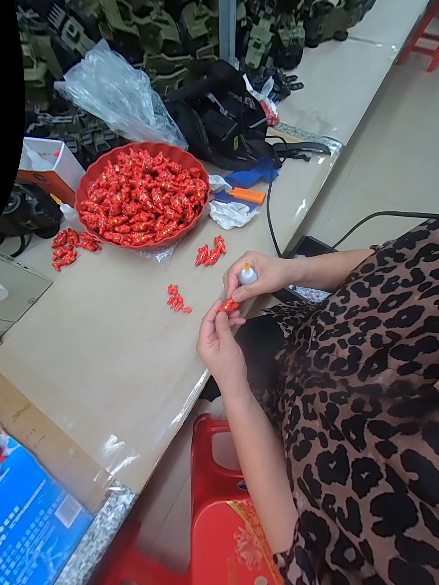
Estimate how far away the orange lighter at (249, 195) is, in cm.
39.2
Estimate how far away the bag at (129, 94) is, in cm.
35.0
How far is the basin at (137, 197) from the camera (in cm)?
35.5
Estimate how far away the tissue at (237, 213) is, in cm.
37.8
